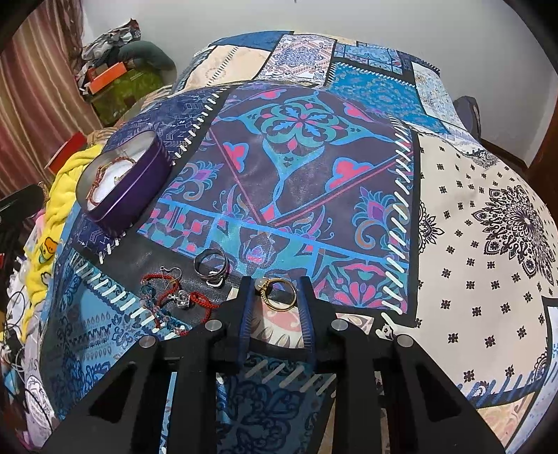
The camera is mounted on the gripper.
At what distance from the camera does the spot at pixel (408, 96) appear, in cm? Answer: About 37.3 centimeters
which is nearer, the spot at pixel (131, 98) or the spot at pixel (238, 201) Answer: The spot at pixel (238, 201)
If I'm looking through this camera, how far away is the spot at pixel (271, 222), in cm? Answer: About 14.5 centimeters
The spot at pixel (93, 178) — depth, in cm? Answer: About 15.6 centimeters
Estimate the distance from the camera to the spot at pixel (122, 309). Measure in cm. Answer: About 10.8 centimeters
